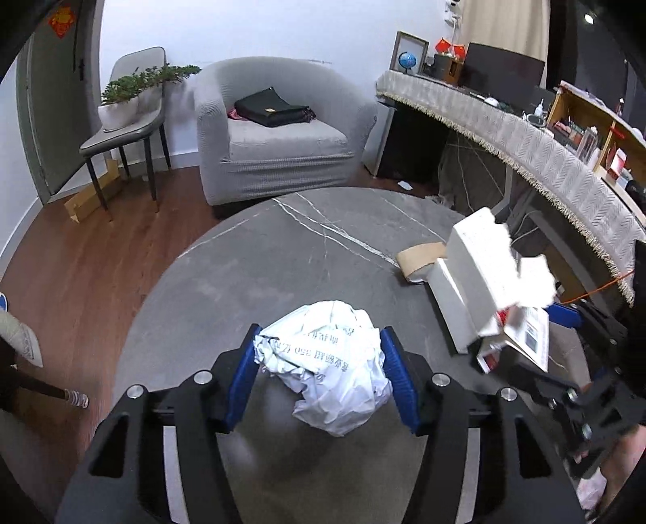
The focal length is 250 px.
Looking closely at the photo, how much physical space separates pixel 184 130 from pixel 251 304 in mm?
1490

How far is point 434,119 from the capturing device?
1200mm

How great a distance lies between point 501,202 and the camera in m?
0.927

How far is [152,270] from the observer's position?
781 mm

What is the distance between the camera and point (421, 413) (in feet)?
0.214

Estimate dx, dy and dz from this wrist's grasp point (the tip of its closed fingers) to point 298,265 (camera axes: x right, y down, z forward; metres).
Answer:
(-0.018, -0.036, 0.072)

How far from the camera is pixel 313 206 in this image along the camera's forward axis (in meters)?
0.262

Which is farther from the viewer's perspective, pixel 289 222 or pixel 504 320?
pixel 289 222

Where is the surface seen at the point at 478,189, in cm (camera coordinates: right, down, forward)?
(92.4, -45.8, 119.9)

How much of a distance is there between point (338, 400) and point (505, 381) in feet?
0.558

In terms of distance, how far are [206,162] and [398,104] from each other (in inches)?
42.52

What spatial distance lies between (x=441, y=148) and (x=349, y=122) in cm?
84.0

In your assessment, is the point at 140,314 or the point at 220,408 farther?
the point at 140,314

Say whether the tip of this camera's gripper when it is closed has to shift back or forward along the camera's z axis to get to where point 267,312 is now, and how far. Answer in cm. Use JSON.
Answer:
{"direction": "forward", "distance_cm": 3.9}

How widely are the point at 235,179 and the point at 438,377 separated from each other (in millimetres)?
924

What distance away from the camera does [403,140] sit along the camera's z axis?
1.293m

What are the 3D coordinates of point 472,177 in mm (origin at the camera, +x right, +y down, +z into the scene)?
(911, -541, 1229)

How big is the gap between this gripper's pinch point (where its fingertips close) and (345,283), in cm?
7.3

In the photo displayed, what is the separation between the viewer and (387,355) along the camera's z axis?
0.323 ft

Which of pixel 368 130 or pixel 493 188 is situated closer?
pixel 368 130

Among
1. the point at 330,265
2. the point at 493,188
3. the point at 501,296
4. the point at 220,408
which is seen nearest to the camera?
the point at 220,408

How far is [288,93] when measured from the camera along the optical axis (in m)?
1.025

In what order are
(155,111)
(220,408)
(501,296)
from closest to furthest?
(220,408)
(501,296)
(155,111)

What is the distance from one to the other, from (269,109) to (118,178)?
1.012 metres

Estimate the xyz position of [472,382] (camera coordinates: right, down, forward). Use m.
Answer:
(0.115, 0.088, 0.148)

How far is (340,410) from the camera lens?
0.256ft

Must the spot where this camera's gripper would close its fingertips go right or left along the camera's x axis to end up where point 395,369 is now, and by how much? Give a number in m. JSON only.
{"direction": "right", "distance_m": 0.030}
